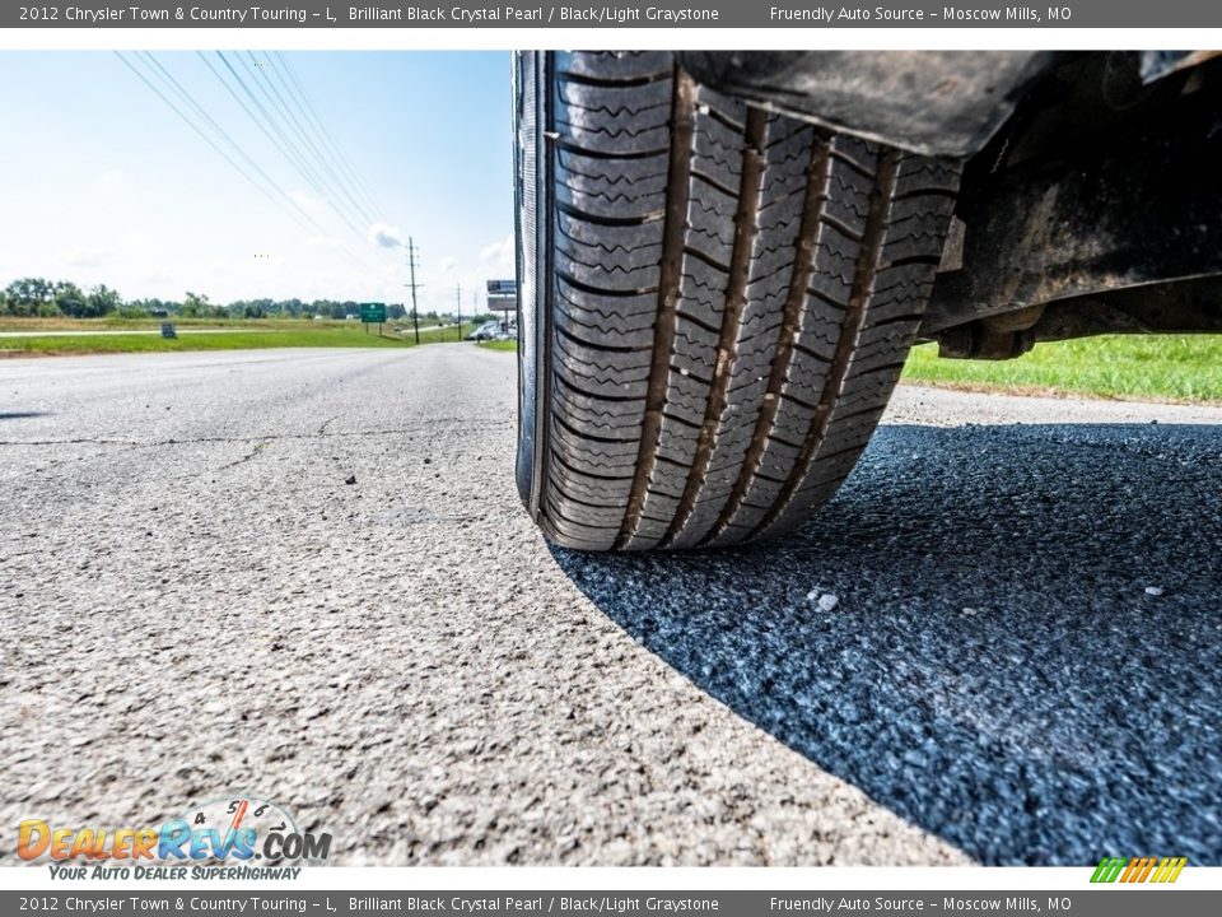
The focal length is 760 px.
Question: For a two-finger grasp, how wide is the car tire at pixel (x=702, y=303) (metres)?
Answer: Roughly 0.238 m.

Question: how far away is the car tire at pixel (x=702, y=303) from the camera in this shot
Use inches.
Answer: Roughly 17.3 in from the viewpoint.

